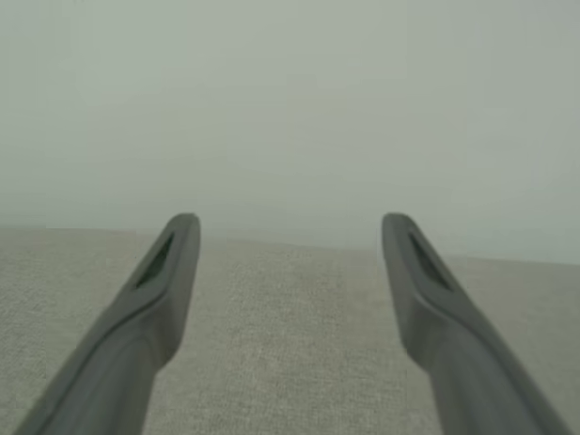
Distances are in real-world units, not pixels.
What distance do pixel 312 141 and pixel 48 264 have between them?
0.352 meters

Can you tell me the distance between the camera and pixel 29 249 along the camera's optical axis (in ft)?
1.520

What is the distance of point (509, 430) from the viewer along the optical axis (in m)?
0.065

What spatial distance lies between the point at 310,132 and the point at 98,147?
320mm

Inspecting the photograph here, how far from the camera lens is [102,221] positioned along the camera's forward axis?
0.733 meters

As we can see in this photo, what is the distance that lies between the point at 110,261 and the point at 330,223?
1.063 ft

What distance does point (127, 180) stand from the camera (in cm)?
69.3

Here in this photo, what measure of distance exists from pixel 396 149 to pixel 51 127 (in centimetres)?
50.5

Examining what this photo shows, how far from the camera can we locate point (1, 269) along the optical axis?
0.419m

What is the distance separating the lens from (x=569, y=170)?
0.581 meters

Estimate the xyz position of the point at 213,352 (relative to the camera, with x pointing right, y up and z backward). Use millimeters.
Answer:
(-52, -91, -315)

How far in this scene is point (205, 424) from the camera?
0.263 m

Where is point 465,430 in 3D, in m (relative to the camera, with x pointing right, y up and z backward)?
(0.026, -0.032, -0.070)

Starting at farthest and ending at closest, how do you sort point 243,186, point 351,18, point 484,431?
point 243,186, point 351,18, point 484,431

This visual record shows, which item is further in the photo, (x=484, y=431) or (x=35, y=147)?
(x=35, y=147)

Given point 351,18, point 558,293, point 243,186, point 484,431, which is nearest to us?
point 484,431

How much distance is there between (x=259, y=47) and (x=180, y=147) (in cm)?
18.4

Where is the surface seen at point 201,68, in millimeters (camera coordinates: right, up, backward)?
(-117, 199, -600)

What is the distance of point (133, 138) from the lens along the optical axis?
26.00 inches

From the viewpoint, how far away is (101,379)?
0.067 m

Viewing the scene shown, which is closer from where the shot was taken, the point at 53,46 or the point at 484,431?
the point at 484,431

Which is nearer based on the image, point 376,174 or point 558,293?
point 558,293

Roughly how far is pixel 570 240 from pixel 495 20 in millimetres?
310
